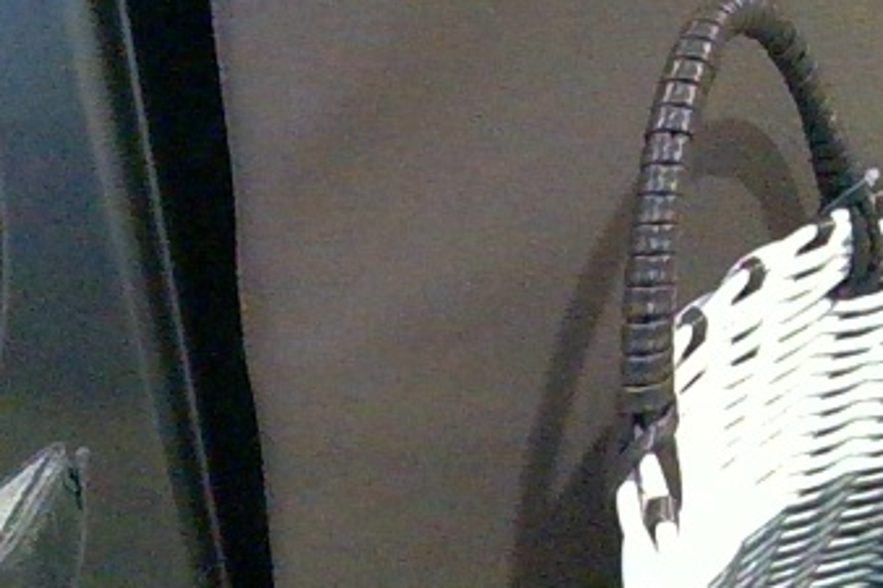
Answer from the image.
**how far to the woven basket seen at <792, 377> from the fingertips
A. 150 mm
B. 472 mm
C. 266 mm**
C. 266 mm

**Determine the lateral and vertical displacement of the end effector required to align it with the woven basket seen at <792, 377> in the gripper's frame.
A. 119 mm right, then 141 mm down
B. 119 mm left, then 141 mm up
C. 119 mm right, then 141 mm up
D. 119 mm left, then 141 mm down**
A. 119 mm right, then 141 mm down

